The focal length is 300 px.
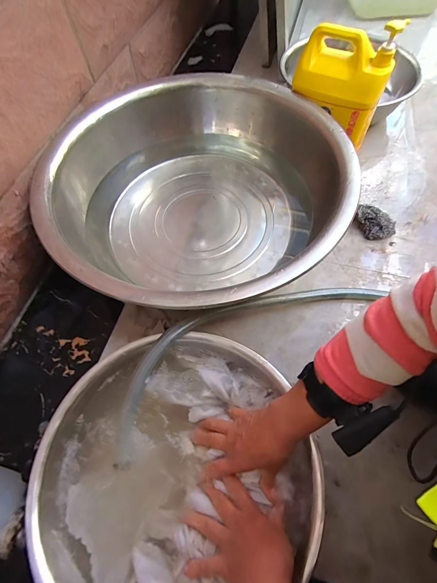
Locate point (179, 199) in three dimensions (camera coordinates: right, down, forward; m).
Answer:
(-0.099, -0.230, 0.757)

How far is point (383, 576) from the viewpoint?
0.43 m

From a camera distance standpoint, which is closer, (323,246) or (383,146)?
(323,246)

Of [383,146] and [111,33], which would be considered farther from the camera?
[383,146]

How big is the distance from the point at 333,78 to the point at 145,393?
28.55 inches

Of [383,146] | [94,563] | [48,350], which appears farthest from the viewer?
[383,146]

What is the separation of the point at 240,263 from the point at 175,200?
24.8 cm

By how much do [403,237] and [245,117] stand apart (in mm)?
486

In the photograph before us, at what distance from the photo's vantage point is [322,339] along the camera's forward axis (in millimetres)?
605

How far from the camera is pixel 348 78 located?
62.1 centimetres

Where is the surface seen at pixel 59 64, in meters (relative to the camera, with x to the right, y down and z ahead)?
(-0.324, -0.462, 0.614)

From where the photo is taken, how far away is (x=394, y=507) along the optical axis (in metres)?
0.47

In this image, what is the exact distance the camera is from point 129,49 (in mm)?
835

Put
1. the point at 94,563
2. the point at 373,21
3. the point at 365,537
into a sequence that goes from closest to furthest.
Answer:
1. the point at 94,563
2. the point at 365,537
3. the point at 373,21

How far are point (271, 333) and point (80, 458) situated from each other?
393mm

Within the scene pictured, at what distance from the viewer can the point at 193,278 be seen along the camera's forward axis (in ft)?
2.15

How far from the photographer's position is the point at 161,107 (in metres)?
0.74

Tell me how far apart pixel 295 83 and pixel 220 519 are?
835mm

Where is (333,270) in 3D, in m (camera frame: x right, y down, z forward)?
(0.260, -0.047, 0.682)

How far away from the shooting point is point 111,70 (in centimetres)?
77.3

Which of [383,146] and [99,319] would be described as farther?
[383,146]

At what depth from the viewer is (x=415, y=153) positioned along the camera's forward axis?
2.836ft

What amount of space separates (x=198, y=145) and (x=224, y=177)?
10.6cm
